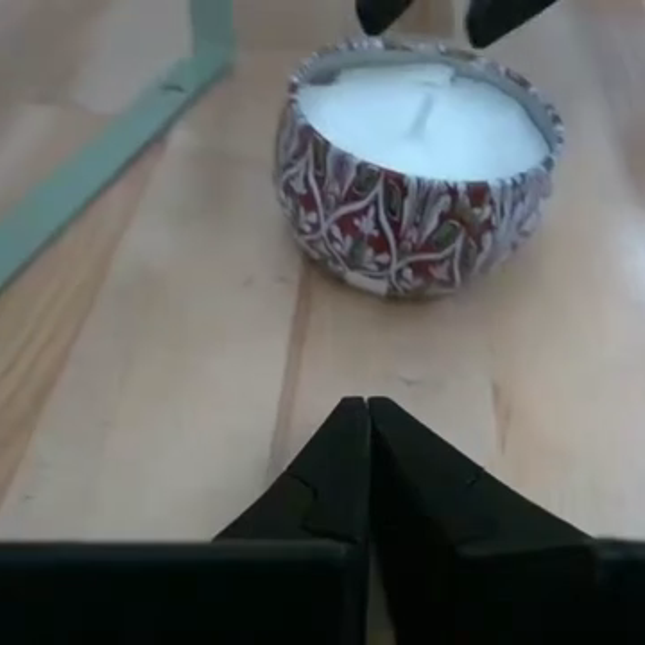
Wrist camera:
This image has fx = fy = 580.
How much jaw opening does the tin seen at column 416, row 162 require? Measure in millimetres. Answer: 64 millimetres
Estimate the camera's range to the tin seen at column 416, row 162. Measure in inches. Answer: 4.9 inches
